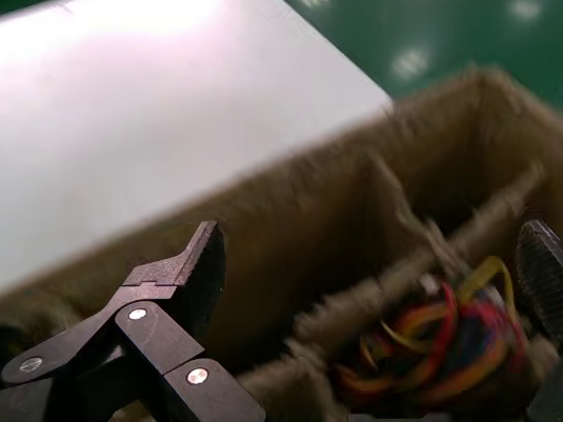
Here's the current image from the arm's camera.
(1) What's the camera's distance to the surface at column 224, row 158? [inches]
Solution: 23.6 inches
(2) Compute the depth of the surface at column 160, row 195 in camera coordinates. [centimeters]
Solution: 57.4 centimeters
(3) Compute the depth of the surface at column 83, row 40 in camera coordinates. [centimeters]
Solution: 77.0 centimeters
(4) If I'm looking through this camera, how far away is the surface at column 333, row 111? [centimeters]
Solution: 62.0 centimeters
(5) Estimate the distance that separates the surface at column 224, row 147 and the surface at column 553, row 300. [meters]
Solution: 0.528 meters
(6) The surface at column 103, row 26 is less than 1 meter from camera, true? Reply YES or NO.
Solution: YES
